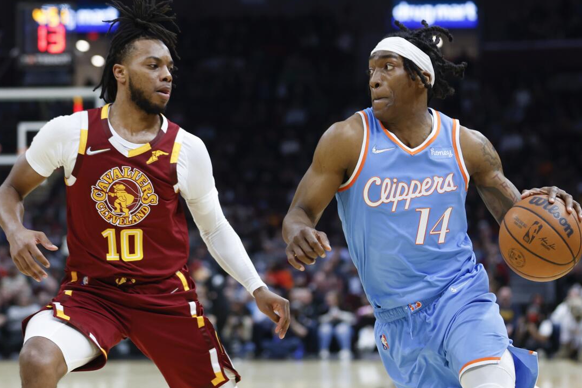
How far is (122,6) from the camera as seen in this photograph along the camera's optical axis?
14.7 ft

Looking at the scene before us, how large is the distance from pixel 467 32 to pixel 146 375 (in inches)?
472

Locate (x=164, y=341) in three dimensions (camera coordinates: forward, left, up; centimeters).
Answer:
(403, 59, -69)

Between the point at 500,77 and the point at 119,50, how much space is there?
60.2ft

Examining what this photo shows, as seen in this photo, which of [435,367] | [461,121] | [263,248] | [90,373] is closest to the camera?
[435,367]

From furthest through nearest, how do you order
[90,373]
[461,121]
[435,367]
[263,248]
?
[461,121]
[263,248]
[90,373]
[435,367]

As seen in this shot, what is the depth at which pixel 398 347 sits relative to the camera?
399 centimetres

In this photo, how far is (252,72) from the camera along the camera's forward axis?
2156 centimetres

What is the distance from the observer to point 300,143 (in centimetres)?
2014

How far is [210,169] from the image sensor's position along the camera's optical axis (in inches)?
167

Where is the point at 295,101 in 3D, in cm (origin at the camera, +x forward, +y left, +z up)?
(2108, -10, 225)

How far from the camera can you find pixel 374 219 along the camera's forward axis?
405cm

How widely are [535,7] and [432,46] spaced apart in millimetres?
17322

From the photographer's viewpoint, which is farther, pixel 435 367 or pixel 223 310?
pixel 223 310

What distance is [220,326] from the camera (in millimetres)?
13117

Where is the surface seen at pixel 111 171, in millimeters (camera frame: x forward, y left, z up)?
(4042, 838, 106)

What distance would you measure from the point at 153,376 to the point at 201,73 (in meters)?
11.5

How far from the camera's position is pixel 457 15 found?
1906 centimetres

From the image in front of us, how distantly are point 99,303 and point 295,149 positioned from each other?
15916 mm

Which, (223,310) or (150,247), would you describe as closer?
(150,247)

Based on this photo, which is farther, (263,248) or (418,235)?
(263,248)

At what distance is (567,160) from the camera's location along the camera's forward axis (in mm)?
18800

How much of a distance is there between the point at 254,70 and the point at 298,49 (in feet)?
4.04
